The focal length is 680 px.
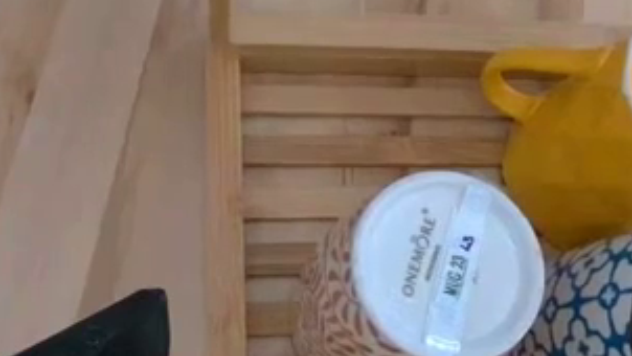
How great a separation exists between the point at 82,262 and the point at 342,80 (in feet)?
0.50

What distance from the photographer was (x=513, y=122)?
0.35 m

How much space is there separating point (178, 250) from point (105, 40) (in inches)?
4.47

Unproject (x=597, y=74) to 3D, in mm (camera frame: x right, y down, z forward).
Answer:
(115, -42, 274)

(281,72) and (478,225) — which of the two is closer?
(478,225)

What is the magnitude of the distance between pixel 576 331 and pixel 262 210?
0.15m

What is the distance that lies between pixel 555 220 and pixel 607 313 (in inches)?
3.73

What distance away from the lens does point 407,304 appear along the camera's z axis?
0.677 feet

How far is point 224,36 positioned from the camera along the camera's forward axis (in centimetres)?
32.0

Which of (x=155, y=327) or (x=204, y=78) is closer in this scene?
(x=155, y=327)

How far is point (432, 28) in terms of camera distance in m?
0.34

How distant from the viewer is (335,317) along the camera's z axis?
0.23 metres

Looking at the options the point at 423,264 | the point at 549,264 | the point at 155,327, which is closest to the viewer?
the point at 155,327

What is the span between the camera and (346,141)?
340 mm

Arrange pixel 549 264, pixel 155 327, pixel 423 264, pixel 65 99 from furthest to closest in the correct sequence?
pixel 65 99 > pixel 549 264 > pixel 423 264 > pixel 155 327

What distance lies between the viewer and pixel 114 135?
0.33 meters

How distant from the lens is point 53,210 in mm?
313

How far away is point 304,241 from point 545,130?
12.3 centimetres

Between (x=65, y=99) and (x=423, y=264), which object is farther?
(x=65, y=99)

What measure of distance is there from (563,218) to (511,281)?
0.11 metres

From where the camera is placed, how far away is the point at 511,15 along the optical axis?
0.38 m

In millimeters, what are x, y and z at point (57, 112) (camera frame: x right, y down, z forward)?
(-122, -31, 329)

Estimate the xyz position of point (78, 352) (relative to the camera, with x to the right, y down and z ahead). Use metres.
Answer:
(-0.029, 0.021, 0.083)
